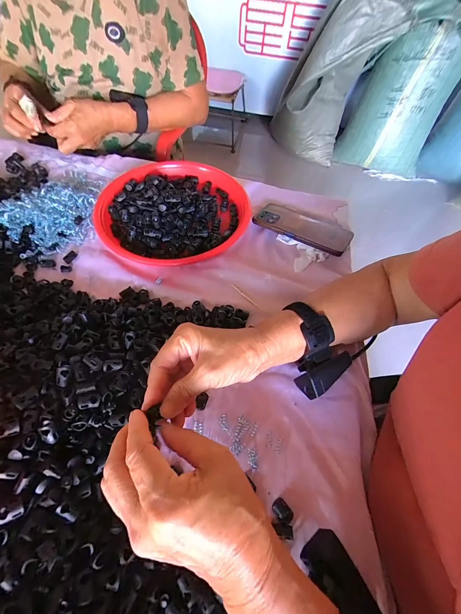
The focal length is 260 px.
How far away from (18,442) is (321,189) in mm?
1760

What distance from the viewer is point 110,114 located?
0.535 m

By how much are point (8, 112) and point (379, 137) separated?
1.464 m

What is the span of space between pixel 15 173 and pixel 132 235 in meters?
0.298

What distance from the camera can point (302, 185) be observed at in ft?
5.251

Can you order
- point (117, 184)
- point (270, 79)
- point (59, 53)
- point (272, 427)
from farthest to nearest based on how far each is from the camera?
point (270, 79) > point (59, 53) > point (117, 184) > point (272, 427)

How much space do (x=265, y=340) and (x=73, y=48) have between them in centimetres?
73.2

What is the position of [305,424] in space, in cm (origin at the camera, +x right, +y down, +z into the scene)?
(8.7, 13.6, 30.6)

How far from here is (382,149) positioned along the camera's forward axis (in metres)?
1.325

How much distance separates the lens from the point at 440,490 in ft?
0.690

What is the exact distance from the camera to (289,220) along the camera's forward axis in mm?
460

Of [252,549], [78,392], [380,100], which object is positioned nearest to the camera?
[252,549]

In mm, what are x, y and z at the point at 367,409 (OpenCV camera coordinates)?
(166, 125, 320)

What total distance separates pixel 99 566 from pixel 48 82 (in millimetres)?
907

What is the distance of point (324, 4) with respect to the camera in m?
1.284

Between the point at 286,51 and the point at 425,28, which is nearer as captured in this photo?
the point at 425,28

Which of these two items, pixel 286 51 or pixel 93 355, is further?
pixel 286 51

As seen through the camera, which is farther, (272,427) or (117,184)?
(117,184)

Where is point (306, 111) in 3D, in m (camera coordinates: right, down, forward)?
(0.373, -0.956, 1.286)

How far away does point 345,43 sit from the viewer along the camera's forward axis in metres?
1.090

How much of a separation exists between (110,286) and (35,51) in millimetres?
648

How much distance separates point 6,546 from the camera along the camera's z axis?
20.6cm

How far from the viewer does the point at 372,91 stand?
1.208 metres
